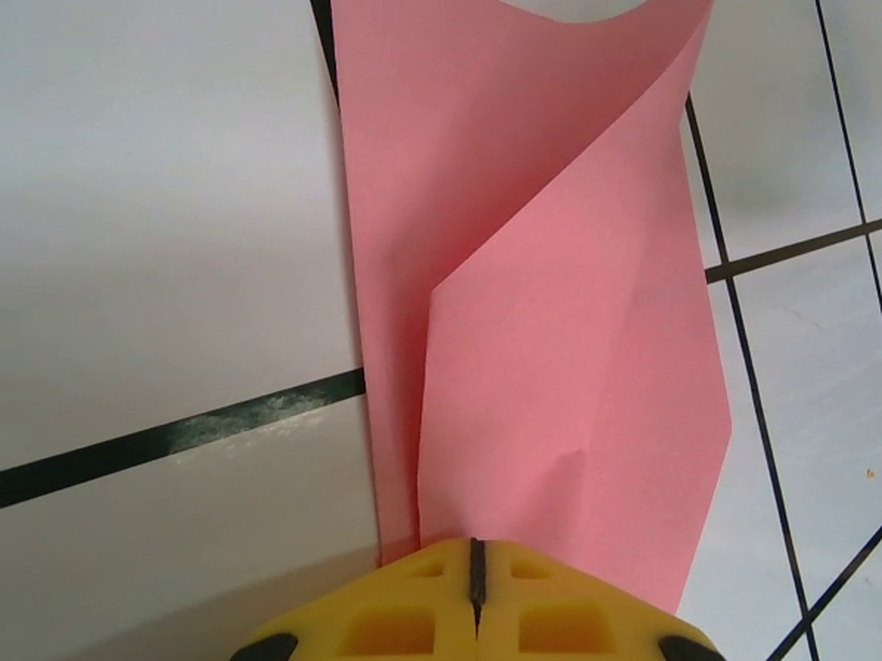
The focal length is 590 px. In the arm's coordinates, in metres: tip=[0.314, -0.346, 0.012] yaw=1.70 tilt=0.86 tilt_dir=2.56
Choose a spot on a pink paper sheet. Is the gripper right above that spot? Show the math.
Pink paper sheet: at (549, 399)
Going straight down, the gripper lands at: (460, 565)
Gap right in the image: about 0.017 m
Gap up in the image: about 0.028 m
Image right, in the arm's axes = (cos(yaw), sin(yaw)) = (cos(1.70), sin(1.70)) = (-0.129, 0.992)
Image up, in the arm's axes = (-sin(yaw), cos(yaw)) = (-0.992, -0.129)
Move = gap right * image right + gap up * image up = 0.017 * (-0.129, 0.992) + 0.028 * (-0.992, -0.129) = (-0.030, 0.013) m
Goal = tip + move = (0.314, -0.346) + (-0.030, 0.013) = (0.284, -0.333) m
Distance to move = sqrt((-0.030)^2 + 0.013^2) = 0.033 m
Lined up (within 0.02 m)? 0.033 >= 0.02, so no
